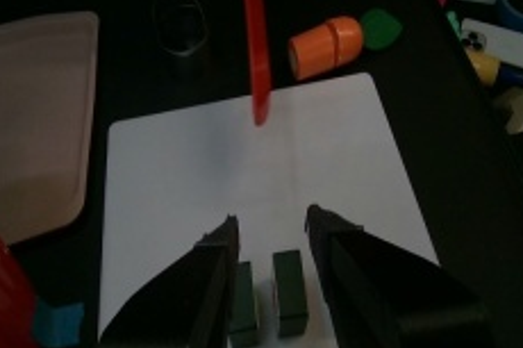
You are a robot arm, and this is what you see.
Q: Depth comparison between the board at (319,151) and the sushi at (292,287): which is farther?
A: The board
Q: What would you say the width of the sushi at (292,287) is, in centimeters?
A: 2.0 cm
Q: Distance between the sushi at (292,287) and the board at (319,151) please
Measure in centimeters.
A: 11.8 cm
